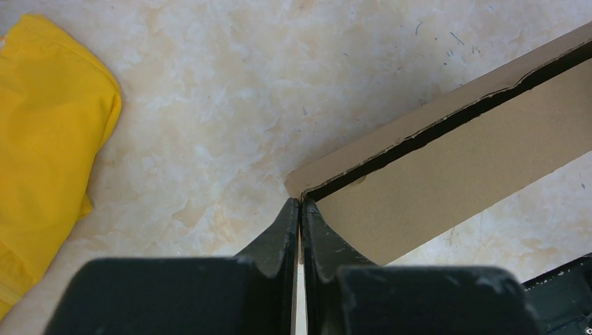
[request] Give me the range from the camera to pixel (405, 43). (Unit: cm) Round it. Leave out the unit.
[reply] 39
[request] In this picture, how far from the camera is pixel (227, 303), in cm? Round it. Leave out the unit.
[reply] 3
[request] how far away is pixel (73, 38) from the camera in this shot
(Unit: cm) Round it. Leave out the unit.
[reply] 36
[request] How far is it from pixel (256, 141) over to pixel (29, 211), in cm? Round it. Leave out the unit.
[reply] 24
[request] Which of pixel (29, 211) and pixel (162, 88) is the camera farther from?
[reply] pixel (162, 88)
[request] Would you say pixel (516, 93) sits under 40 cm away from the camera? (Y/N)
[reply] Y
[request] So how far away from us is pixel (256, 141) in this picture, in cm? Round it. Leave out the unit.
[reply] 37
